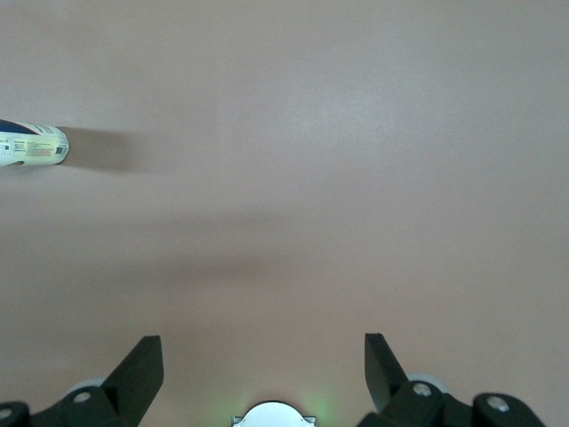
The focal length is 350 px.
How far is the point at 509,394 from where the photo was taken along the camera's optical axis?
738 millimetres

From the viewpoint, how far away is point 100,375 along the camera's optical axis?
2.460 ft

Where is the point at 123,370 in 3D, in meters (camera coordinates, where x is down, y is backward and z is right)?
(0.054, -0.118, -0.057)

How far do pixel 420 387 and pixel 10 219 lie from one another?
33.13 inches

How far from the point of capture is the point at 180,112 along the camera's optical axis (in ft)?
2.127

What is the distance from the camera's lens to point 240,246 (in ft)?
2.270

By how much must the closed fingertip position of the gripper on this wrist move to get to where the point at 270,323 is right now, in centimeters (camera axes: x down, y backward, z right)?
(16.7, -55.6, -2.3)

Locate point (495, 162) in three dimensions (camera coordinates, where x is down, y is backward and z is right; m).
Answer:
(-0.101, -0.653, 0.400)

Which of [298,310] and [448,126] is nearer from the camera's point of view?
[448,126]

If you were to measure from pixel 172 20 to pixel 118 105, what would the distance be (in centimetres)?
18.6

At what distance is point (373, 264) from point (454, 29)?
45.9 cm

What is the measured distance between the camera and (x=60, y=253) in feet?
2.303

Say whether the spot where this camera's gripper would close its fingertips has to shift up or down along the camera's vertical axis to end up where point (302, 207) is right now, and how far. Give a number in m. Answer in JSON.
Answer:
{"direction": "up", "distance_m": 0.074}

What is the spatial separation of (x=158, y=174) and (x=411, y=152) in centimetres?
48.9

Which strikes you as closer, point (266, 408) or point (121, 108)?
point (121, 108)

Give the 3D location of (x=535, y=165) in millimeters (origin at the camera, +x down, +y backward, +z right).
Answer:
(-94, -652, 477)

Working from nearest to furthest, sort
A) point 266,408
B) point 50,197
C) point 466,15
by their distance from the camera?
point 466,15, point 50,197, point 266,408

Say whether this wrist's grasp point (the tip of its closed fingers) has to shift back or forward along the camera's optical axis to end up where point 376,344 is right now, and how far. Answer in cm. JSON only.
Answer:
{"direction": "back", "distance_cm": 2.7}

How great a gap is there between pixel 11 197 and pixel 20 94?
0.666 feet

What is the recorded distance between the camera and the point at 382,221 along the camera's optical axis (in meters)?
0.677

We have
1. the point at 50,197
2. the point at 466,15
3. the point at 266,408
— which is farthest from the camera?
the point at 266,408

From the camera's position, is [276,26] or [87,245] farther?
[87,245]

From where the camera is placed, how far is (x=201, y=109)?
64.7 cm

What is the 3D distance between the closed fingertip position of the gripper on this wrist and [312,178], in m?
0.522

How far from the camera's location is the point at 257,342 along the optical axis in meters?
0.728

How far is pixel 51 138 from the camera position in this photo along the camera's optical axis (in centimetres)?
59.7

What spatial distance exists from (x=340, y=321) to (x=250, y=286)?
20.1cm
